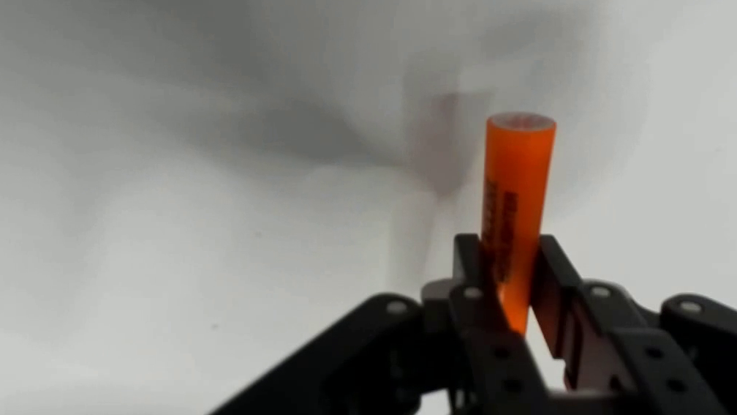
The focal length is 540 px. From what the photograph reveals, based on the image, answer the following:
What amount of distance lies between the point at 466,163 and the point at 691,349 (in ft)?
0.341

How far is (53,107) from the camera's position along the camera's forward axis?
16.2cm

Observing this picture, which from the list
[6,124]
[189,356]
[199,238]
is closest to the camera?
[6,124]

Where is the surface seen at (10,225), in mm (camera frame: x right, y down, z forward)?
(-116, 6, 184)

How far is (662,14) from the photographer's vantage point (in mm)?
173

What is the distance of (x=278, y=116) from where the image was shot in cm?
17.5

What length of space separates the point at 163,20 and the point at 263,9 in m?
0.027

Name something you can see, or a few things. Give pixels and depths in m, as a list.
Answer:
- marker (519,180): 0.143 m

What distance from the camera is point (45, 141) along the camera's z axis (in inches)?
6.62

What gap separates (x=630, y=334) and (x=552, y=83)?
0.352 feet

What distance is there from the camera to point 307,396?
0.307 ft

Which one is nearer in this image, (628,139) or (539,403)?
(539,403)

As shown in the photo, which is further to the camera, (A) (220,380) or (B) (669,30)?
(A) (220,380)

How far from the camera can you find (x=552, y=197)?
215mm

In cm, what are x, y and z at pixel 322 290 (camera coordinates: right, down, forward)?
(-1.9, 3.5, 22.6)

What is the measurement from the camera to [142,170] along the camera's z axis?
0.586 ft

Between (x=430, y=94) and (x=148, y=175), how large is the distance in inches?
3.78

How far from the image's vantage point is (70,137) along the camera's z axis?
6.64 inches
